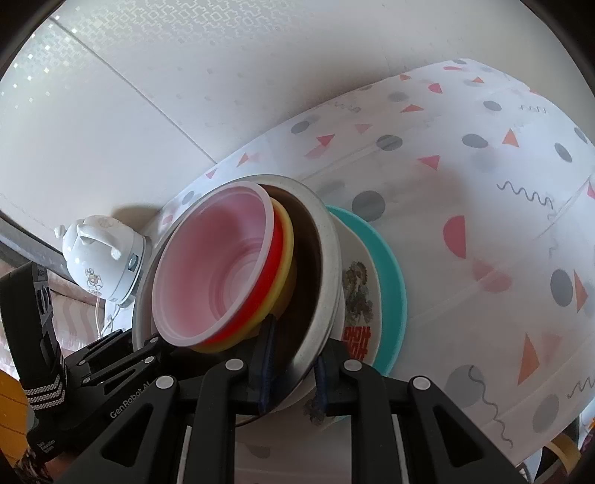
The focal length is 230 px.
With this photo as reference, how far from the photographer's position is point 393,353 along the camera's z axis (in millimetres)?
134

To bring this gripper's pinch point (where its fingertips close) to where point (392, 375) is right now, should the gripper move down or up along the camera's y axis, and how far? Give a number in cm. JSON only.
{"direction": "down", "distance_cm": 4.6}

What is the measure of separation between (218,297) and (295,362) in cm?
8.4

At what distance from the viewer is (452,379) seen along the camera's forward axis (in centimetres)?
11.3

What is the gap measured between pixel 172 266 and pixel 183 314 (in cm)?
3.4

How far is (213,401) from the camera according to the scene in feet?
0.185

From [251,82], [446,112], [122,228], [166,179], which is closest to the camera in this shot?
[446,112]

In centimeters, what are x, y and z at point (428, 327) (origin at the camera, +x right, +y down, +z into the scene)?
(9.7, 4.9, 13.7)

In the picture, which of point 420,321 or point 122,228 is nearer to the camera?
point 420,321

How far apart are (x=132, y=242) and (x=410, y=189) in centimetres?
42.0

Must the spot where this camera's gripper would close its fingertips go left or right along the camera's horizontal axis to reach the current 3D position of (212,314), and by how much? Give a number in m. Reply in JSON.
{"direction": "left", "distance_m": 0.055}

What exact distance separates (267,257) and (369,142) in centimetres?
21.1

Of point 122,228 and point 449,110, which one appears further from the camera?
point 122,228

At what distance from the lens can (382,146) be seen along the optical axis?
22.0 cm

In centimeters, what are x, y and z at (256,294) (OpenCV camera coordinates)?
(-1.6, 1.6, 9.9)

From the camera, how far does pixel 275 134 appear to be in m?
0.333

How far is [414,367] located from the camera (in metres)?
0.130

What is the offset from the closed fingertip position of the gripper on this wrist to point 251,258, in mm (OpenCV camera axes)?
(-29, -36, 22)

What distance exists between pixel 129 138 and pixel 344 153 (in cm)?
35.5

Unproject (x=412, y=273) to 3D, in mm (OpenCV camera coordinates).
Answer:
(91, 11, 159)

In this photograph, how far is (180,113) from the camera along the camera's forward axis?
285mm

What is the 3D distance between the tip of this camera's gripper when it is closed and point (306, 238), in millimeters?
48

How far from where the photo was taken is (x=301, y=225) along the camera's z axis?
0.125 meters

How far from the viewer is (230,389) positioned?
65mm

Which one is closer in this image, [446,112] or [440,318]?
[440,318]

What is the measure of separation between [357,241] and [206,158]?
34.2cm

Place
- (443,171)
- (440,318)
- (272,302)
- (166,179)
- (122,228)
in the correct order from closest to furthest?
(272,302), (440,318), (443,171), (122,228), (166,179)
